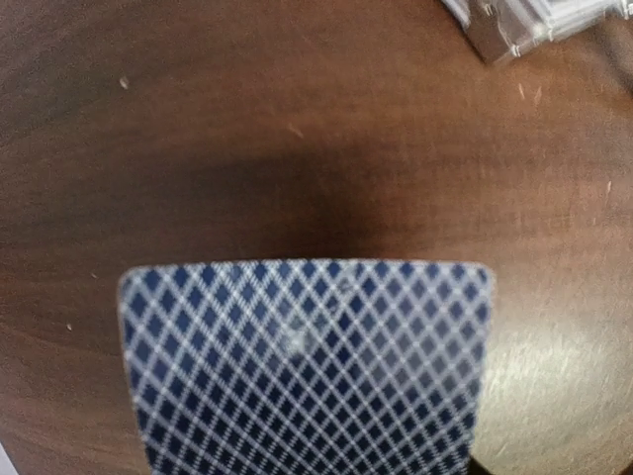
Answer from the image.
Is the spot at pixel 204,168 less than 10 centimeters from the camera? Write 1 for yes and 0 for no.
1
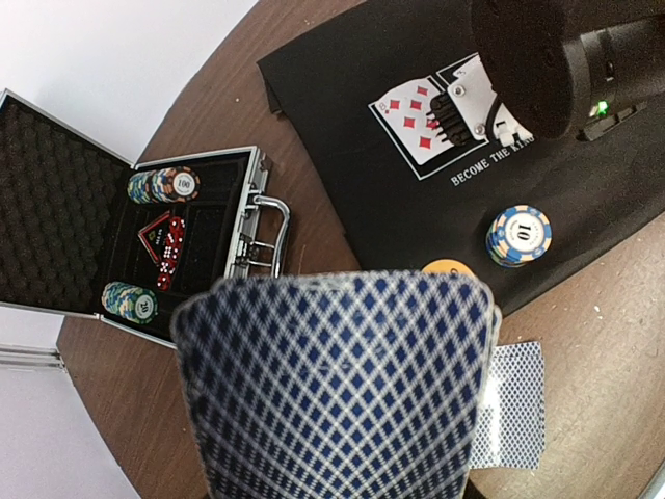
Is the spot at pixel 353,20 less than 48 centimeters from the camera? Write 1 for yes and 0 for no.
1
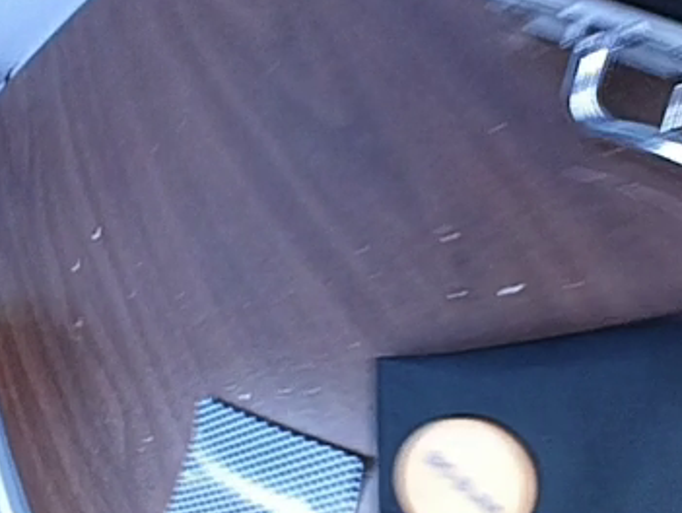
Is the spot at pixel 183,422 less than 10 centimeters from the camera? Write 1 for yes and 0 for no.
0
